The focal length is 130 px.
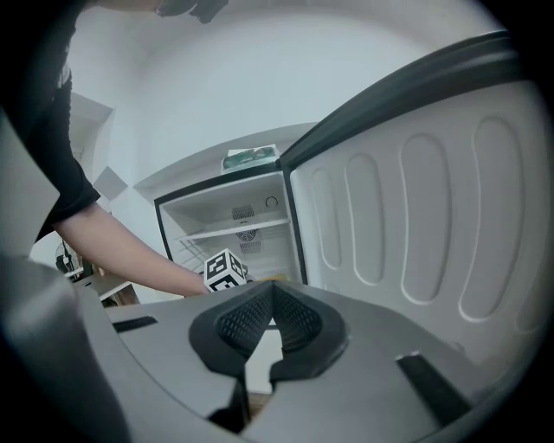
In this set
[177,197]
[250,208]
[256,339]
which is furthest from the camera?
[250,208]

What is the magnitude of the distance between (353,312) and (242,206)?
0.493 m

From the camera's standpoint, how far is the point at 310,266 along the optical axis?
8.51 inches

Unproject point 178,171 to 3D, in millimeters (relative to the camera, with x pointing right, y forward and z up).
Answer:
(-611, 679, 293)

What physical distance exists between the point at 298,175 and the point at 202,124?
0.651 metres

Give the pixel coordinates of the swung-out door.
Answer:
(432, 216)

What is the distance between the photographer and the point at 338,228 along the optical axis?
0.162 m

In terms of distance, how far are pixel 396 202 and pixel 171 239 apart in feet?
1.628

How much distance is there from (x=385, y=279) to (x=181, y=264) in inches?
19.42

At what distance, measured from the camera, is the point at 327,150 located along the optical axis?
0.141 m

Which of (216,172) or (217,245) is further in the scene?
(216,172)

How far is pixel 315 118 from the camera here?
48.4 cm

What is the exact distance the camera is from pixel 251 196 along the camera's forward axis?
0.494 m

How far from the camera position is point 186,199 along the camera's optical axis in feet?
1.024

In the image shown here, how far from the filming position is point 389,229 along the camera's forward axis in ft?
0.323

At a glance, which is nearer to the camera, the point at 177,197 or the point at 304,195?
the point at 304,195

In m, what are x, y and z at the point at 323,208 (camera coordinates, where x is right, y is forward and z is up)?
(0.066, 0.179, 0.014)

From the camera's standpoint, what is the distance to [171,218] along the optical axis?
34.5cm
